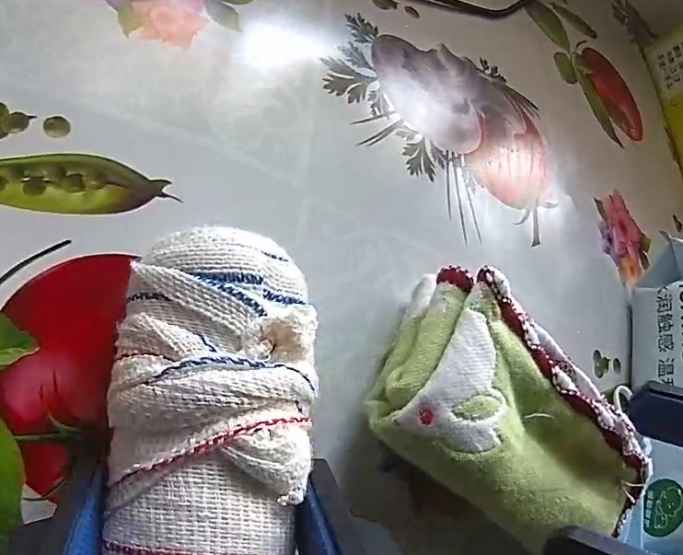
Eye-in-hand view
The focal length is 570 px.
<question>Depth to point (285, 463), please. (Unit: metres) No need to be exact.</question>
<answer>0.10</answer>
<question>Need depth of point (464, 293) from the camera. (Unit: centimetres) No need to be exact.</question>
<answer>16</answer>
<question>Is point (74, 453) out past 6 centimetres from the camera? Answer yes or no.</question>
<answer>yes</answer>
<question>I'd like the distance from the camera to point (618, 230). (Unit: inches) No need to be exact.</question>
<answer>11</answer>
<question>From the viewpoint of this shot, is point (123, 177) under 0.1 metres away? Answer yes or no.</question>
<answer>no</answer>
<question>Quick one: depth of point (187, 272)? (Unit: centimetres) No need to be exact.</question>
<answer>11</answer>
